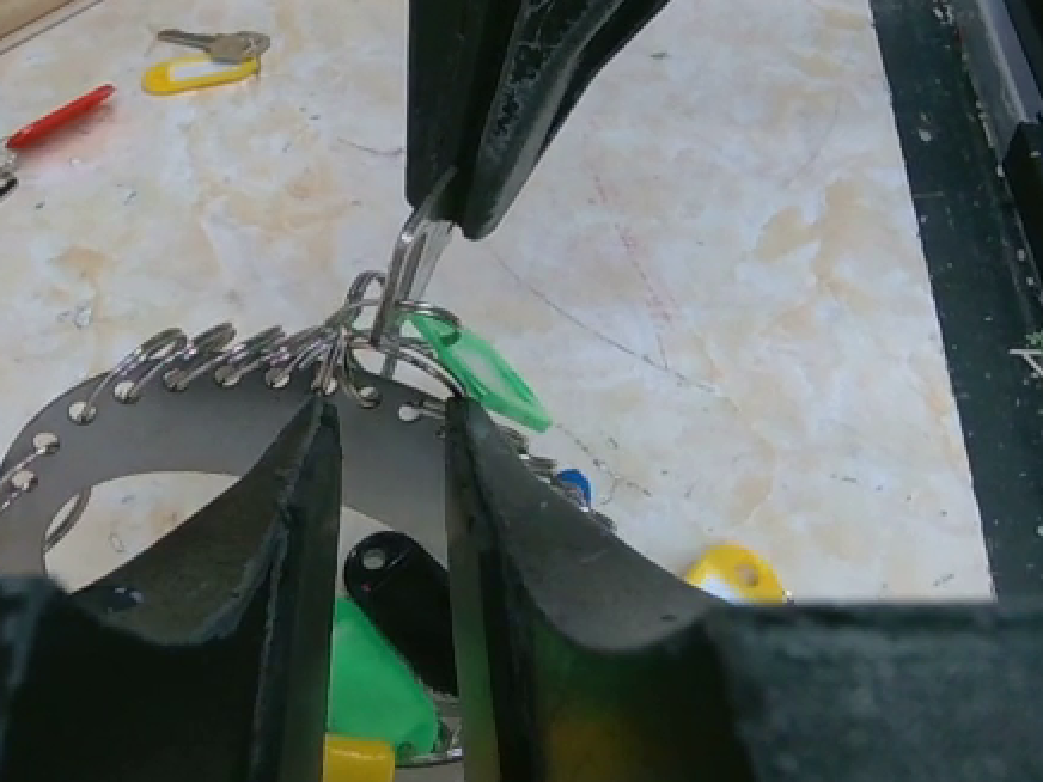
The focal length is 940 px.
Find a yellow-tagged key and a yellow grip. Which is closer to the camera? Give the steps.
Yellow-tagged key: at (192, 72), depth: about 39.4 cm
Yellow grip: at (357, 766), depth: about 19.1 cm
Compare the depths: 19.1 < 39.4
Answer: yellow grip
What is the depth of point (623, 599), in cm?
7.6
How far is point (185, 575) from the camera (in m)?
0.080
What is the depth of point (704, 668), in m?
0.033
